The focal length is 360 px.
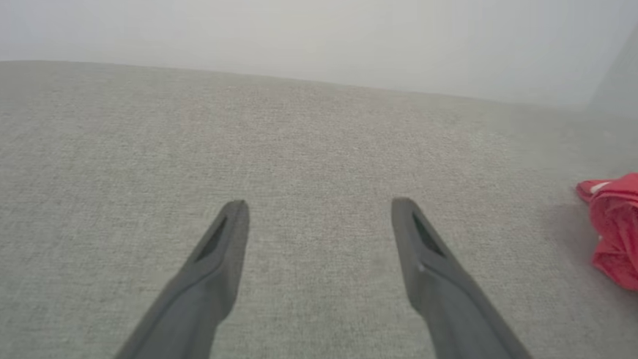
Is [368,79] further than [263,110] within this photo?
Yes

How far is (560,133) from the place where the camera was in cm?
36.0

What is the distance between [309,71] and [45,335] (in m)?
0.485

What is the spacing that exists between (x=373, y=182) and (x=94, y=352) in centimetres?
18.3

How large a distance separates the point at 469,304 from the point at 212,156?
0.228 meters

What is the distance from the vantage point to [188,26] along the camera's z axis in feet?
1.662

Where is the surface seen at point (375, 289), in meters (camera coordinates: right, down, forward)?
(0.030, 0.058, 0.195)

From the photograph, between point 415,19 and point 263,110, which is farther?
point 415,19

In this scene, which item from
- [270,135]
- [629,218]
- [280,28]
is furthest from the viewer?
[280,28]

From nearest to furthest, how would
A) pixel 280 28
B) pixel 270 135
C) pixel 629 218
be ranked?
pixel 629 218, pixel 270 135, pixel 280 28

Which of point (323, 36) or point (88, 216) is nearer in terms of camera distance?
point (88, 216)

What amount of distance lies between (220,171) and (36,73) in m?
0.275

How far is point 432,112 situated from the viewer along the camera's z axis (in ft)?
1.195

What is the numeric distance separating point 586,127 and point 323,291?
1.223 ft

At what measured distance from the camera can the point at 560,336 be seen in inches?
7.40

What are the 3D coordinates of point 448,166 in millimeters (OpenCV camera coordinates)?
(104, -11, 284)

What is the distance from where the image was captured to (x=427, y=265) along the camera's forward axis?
77 millimetres

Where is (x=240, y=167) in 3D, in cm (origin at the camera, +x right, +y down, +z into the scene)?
(-5.6, -1.0, 25.7)

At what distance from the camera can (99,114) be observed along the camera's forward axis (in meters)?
0.300

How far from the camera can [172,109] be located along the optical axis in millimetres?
315

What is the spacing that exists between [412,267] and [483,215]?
18.7 centimetres

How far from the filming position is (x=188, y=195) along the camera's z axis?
0.231 metres

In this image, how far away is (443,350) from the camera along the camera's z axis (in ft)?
0.230
